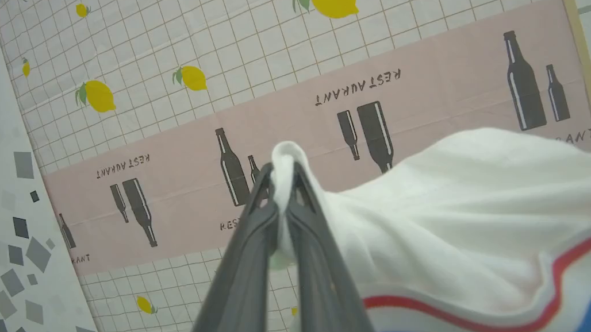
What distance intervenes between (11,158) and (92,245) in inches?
14.17

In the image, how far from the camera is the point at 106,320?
29.93 inches

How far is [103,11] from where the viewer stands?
2.002ft

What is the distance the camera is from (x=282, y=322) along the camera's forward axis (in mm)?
674

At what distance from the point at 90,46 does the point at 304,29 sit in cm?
53.1

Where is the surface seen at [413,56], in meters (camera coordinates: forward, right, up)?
(0.544, 0.224, 0.211)

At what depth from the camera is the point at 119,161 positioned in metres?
0.670

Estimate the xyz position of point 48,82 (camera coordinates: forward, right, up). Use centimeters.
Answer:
(66.4, -65.3, 22.1)

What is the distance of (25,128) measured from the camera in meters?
0.698

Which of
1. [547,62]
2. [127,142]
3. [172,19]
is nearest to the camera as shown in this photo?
[547,62]

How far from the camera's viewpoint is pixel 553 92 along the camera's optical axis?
52.3 centimetres

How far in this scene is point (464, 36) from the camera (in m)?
0.527

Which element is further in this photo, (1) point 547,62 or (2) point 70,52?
(2) point 70,52

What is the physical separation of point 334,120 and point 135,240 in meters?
0.584

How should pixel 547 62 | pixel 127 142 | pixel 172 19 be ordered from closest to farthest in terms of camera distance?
pixel 547 62 < pixel 172 19 < pixel 127 142

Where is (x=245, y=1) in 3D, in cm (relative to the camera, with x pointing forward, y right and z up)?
(56.5, -10.5, 34.8)

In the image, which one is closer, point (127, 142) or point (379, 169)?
point (379, 169)

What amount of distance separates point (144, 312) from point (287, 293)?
1.382 ft

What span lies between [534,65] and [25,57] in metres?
1.178

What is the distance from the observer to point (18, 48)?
2.170ft

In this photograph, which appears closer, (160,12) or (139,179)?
(160,12)

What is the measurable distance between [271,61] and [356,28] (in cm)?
18.0

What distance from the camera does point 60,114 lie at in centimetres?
67.4
